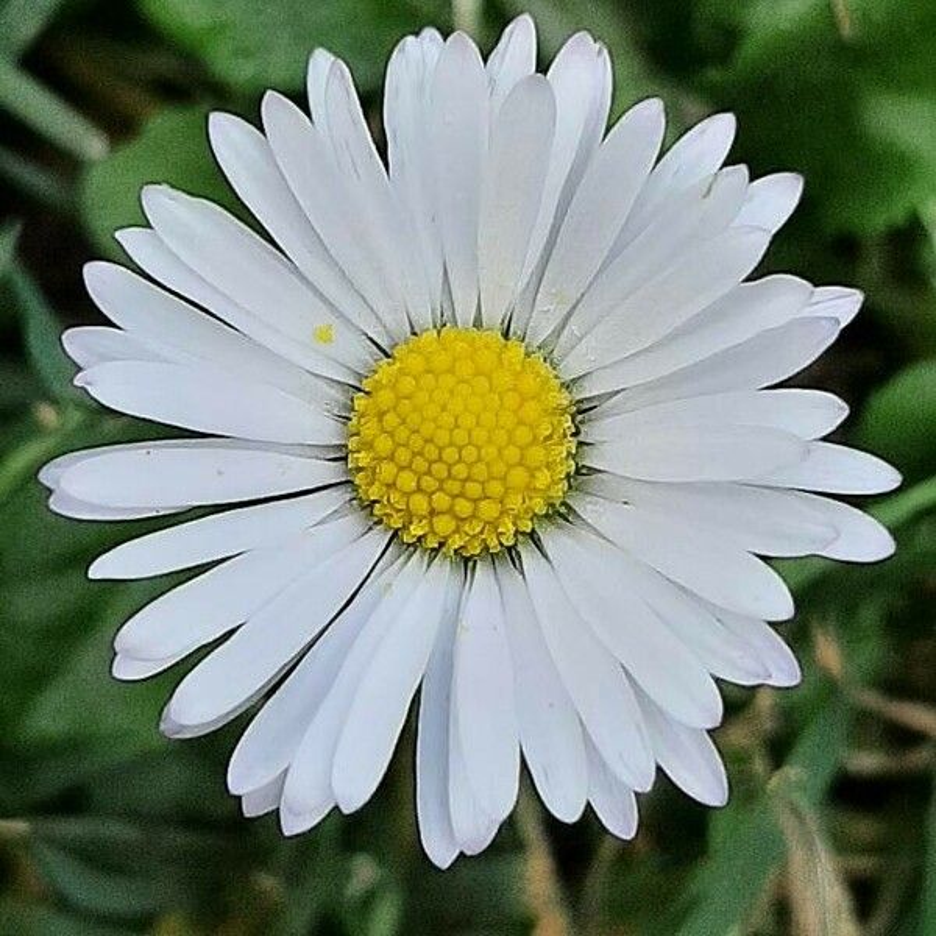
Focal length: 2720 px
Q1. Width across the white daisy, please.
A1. 2.4 cm

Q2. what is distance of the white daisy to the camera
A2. 7.8 cm

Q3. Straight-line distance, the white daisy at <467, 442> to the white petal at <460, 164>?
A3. 0.8 cm

